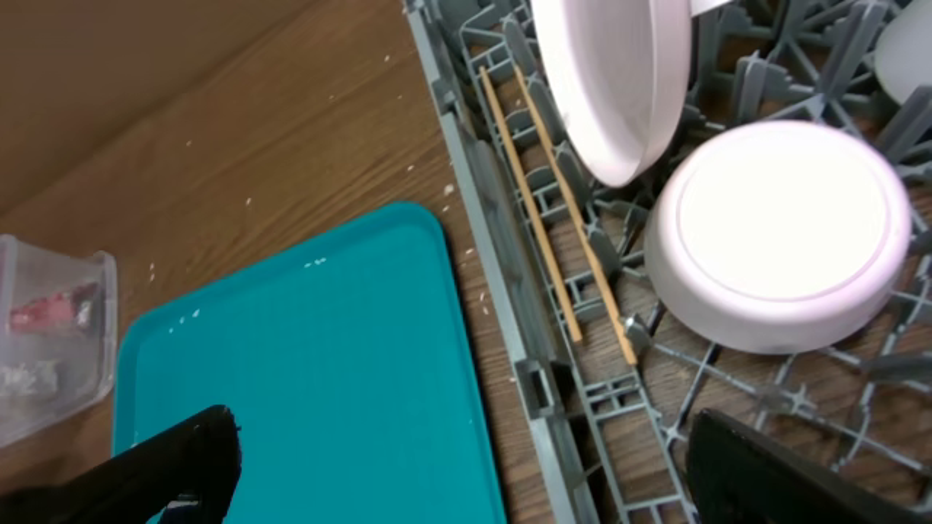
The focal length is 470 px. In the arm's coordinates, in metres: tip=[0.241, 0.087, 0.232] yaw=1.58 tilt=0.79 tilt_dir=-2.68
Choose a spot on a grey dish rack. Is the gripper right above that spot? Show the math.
Grey dish rack: at (826, 399)
Where the gripper would land: (608, 402)
Error right in the picture ≈ 0.115 m
Error up in the picture ≈ 0.002 m
Picture right, in the arm's axes = (cos(yaw), sin(yaw)) = (cos(1.58), sin(1.58)) = (-0.009, 1.000)
Picture up, in the arm's axes = (-sin(yaw), cos(yaw)) = (-1.000, -0.009)
Move = error right · picture right + error up · picture up = 0.115 · (-0.009, 1.000) + 0.002 · (-1.000, -0.009) = (-0.003, 0.115) m
Goal = tip + move = (0.241, 0.087) + (-0.003, 0.115) = (0.238, 0.202) m
Distance to move = √((-0.003)² + 0.115²) = 0.115 m
Lined up (within 0.02 m)? 0.115 ≥ 0.02, so no
